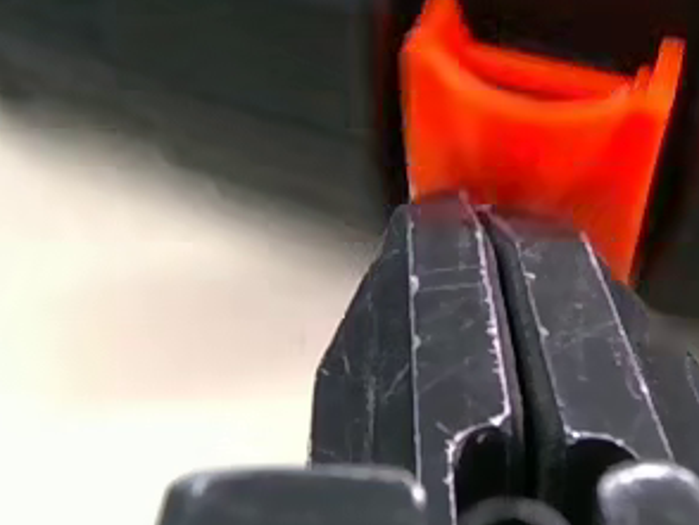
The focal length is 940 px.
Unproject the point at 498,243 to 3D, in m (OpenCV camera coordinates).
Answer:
(0.014, -0.002, 0.087)

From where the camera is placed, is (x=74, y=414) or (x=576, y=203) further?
(x=74, y=414)

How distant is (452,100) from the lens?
96 millimetres

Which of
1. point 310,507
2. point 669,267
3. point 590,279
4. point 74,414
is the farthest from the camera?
point 74,414

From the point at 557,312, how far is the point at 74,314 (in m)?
0.096

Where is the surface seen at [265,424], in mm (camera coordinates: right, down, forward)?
(-11, 22, 134)

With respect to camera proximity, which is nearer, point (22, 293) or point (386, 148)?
point (386, 148)

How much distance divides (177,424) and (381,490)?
87mm

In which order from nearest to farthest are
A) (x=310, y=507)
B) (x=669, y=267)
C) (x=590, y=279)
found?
(x=310, y=507) < (x=590, y=279) < (x=669, y=267)

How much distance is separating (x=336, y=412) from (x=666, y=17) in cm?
5.6

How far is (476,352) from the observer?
0.067 m

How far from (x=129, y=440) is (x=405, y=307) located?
0.075 metres

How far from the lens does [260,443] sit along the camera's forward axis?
0.132 m

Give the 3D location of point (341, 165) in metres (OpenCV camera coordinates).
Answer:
(-0.001, -0.013, 0.121)

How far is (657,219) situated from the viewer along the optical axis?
107mm

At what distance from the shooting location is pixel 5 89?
16.5 centimetres

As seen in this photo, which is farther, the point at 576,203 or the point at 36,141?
the point at 36,141

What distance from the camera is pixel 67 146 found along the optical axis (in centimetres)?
16.7

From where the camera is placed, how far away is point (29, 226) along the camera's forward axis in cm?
15.8

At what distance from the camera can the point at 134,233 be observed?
155 millimetres

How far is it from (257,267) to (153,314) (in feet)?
0.057

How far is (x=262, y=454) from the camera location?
0.432ft

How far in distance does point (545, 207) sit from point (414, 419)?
4.2cm
